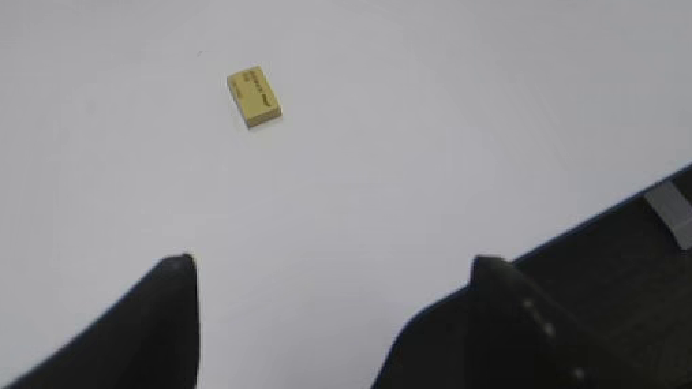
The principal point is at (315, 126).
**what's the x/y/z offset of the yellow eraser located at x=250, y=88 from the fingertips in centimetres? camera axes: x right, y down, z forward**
-4.0, -5.3, 26.5

